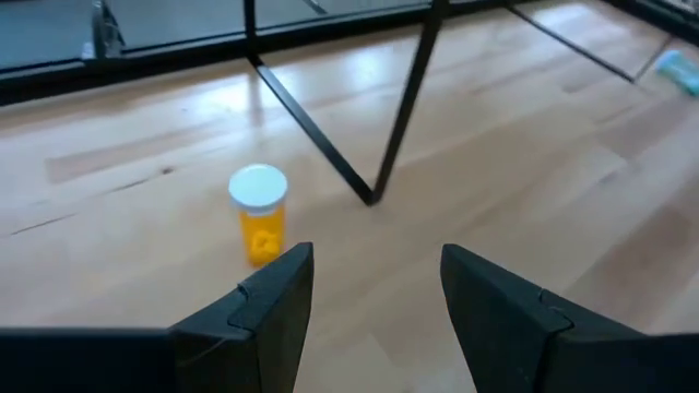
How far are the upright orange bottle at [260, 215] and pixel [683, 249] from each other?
30.6 centimeters.

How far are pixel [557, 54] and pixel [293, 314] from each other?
50.2 centimeters.

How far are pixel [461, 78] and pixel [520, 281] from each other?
33.0 centimeters.

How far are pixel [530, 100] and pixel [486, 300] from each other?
34.4 centimeters.

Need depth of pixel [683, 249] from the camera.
26.0 centimeters.

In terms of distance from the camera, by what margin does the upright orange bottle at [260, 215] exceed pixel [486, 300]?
7.9 centimeters.

